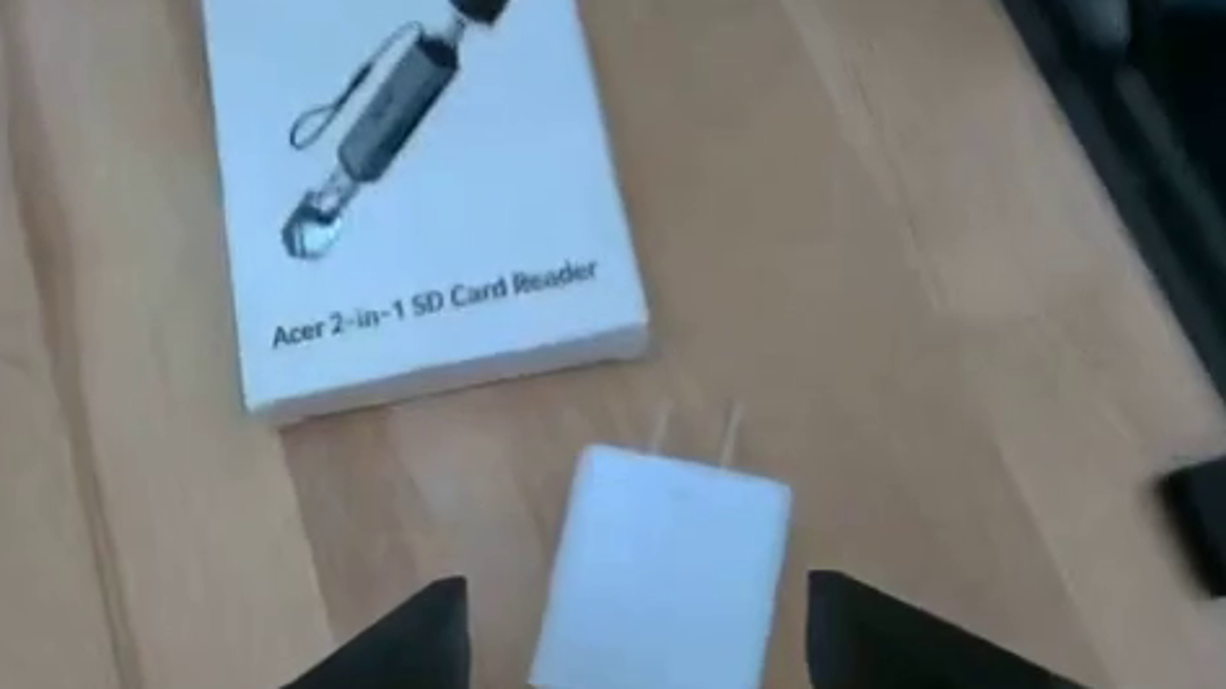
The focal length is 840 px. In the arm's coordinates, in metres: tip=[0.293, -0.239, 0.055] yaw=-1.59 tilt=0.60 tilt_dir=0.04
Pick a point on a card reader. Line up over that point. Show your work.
Card reader: at (418, 187)
Going straight down, the gripper lands at: (623, 613)
Error right in the image ≈ -0.040 m
Error up in the image ≈ 0.087 m
Image right, in the arm's axes = (cos(yaw), sin(yaw)) = (cos(-1.59), sin(-1.59)) = (-0.019, -1.000)
Image up, in the arm's axes = (-sin(yaw), cos(yaw)) = (1.000, -0.019)
Move = error right · image right + error up · image up = -0.040 · (-0.019, -1.000) + 0.087 · (1.000, -0.019) = (0.088, 0.038) m
New position = tip + move = (0.293, -0.239) + (0.088, 0.038) = (0.381, -0.201) m
Length of the move = √(0.088² + 0.038²) = 0.096 m
Lined up before moving (within 0.02 m)? 0.096 ≥ 0.02, so no
